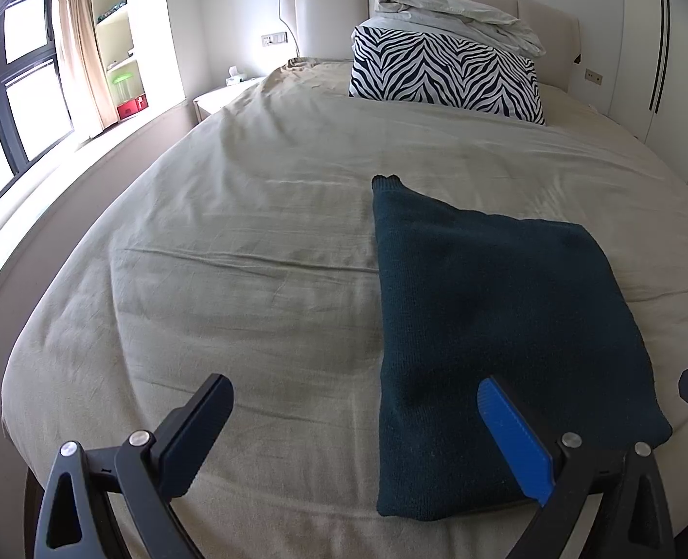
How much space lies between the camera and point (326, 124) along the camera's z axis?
55.9cm

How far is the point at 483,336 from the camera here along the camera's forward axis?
0.181 meters

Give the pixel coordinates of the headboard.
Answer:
[542, 15]

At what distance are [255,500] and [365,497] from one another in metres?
0.070

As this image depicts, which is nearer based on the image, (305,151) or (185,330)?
(185,330)

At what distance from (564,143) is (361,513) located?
32.20 inches

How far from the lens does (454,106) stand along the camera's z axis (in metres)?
0.713

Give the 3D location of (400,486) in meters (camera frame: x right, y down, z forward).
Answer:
(0.030, 0.114, 0.134)

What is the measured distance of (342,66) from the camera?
4.024 ft

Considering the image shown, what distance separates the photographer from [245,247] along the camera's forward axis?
0.978ft

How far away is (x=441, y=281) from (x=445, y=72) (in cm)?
78.2

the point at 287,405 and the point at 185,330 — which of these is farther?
the point at 185,330

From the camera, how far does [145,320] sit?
241 millimetres

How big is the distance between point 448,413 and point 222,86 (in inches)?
92.44

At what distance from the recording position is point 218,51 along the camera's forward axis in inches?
62.51

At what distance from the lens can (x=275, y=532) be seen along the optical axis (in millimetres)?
129

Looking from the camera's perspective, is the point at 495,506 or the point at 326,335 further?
the point at 326,335

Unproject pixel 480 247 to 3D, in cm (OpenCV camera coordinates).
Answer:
(11.4, -2.7, 23.0)
